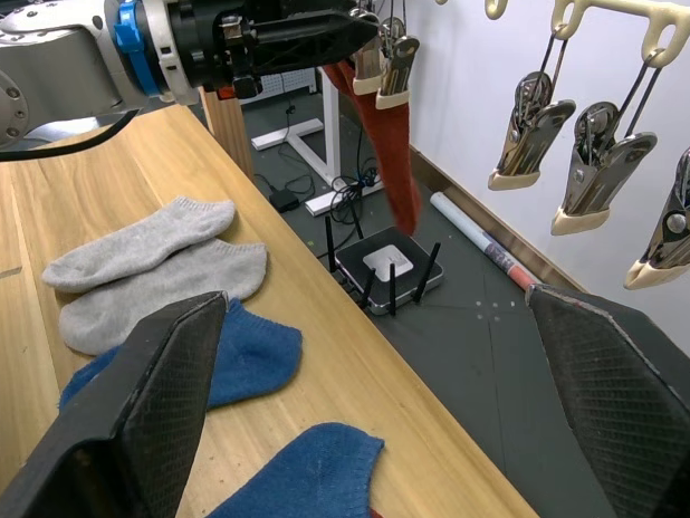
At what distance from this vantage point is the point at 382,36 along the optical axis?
0.815 ft

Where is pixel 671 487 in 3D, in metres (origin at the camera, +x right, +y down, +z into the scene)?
(0.048, 0.033, 0.063)

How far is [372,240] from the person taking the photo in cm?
126.7

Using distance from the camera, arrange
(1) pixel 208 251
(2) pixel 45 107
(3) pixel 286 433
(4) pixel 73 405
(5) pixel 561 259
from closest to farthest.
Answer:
(4) pixel 73 405 < (2) pixel 45 107 < (3) pixel 286 433 < (1) pixel 208 251 < (5) pixel 561 259

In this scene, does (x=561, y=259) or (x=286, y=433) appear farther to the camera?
(x=561, y=259)

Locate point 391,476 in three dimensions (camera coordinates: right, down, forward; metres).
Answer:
(0.030, 0.143, 0.286)

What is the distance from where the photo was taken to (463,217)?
1331 millimetres

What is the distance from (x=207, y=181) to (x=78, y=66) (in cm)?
29.0

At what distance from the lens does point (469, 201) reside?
1312mm

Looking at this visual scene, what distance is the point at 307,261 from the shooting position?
41.5cm

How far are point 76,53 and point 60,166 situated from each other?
1.283 ft

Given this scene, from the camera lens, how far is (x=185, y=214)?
45.5 centimetres

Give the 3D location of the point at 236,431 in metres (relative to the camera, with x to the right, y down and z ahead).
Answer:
(-0.077, 0.122, 0.307)

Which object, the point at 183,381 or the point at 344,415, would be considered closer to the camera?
the point at 183,381

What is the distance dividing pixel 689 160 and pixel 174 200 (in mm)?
439

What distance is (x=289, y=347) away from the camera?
1.121ft

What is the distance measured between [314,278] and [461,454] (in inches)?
7.46

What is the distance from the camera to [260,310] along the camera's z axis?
377mm

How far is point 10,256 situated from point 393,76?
1.365 ft

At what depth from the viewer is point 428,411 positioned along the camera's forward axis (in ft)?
1.03

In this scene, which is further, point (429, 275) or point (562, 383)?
point (429, 275)

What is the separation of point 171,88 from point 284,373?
0.21m

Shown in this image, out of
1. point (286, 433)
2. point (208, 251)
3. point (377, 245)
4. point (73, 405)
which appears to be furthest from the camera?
point (377, 245)
